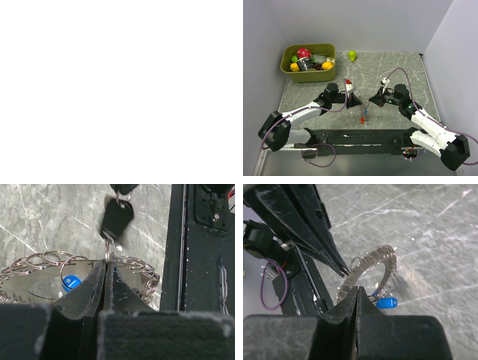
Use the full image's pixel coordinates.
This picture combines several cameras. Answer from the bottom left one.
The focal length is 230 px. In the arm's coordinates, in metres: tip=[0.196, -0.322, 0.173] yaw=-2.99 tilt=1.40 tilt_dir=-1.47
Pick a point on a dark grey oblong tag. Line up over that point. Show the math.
Dark grey oblong tag: at (117, 219)
Spot straight below the gripper: (79, 315)
Error right in the image ≈ 0.002 m
Error up in the image ≈ 0.026 m
Image right, in the arm's axes = (cos(yaw), sin(yaw)) = (cos(-2.99), sin(-2.99)) = (-0.989, -0.151)
Image up, in the arm's axes = (-sin(yaw), cos(yaw)) = (0.151, -0.989)
Move = error right · image right + error up · image up = 0.002 · (-0.989, -0.151) + 0.026 · (0.151, -0.989) = (0.002, -0.026) m
New position = tip + move = (0.196, -0.322) + (0.002, -0.026) = (0.198, -0.348) m
Distance to move = √(0.002² + (-0.026)²) = 0.026 m
Lined up before moving (within 0.02 m)? 0.026 ≥ 0.02, so no
